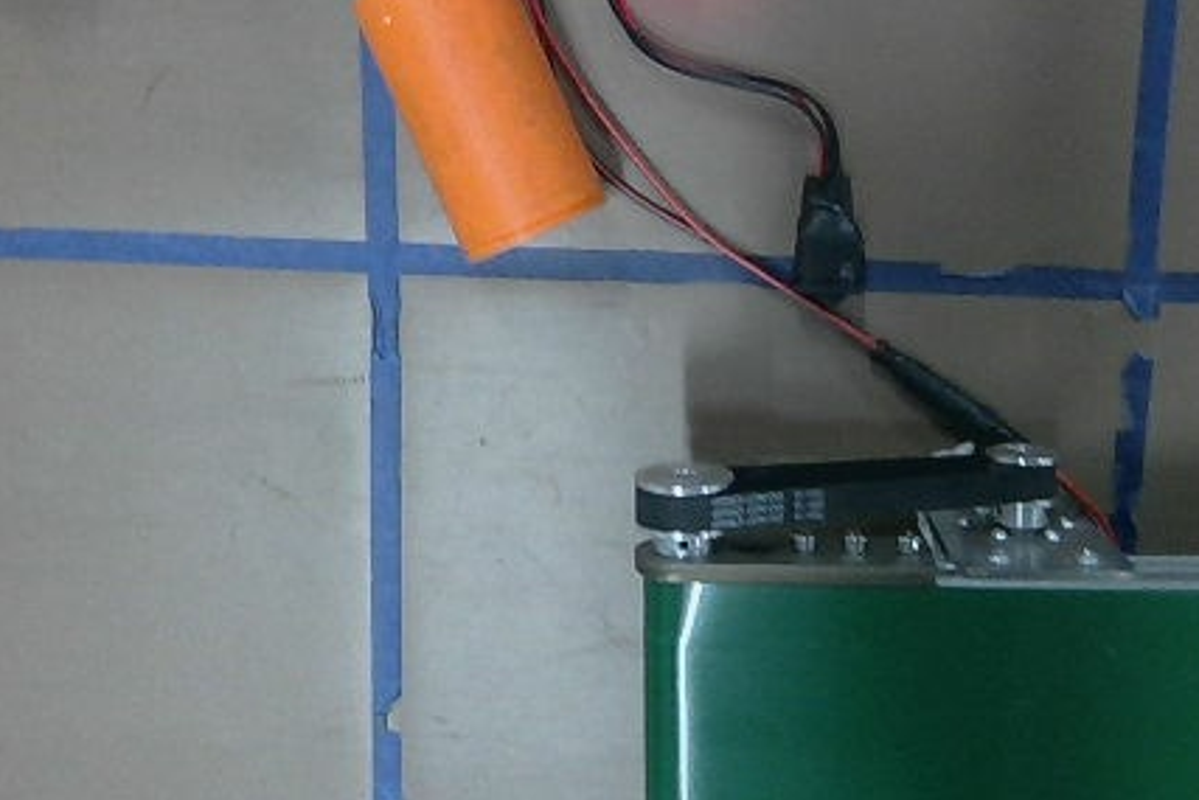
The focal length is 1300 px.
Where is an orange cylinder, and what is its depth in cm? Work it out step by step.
Pixel: (459, 54)
Endpoints: (410, 129), (548, 65)
Size in the image = √((548 − 410)² + (129 − 65)²) = 152 px
Real size ≈ 4.3 cm
Distance = focal length × real size ÷ size in the image = 1300 × 4.3 ÷ 152 = 36.8 cm
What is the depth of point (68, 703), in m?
0.440
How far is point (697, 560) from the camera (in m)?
0.354
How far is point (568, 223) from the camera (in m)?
0.410
